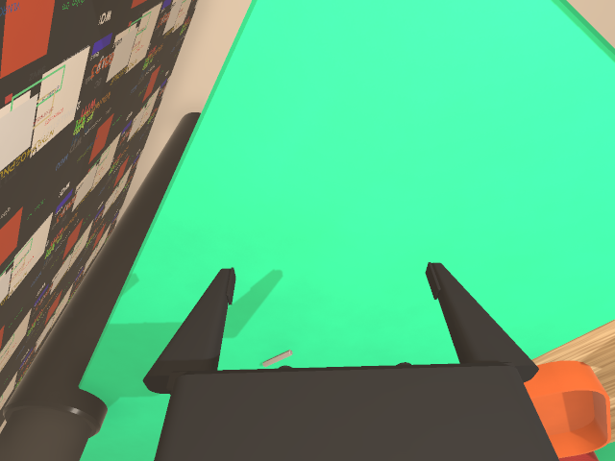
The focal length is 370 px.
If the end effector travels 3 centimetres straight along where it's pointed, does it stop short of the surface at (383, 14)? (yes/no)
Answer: Yes.
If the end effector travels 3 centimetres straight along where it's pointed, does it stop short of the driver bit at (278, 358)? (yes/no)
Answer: Yes.
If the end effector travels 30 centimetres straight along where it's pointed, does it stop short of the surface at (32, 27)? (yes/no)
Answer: No.
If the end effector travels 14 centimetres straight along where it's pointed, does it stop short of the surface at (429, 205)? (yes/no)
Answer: No.
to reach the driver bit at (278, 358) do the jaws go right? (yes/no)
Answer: No.
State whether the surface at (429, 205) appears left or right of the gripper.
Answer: Right.
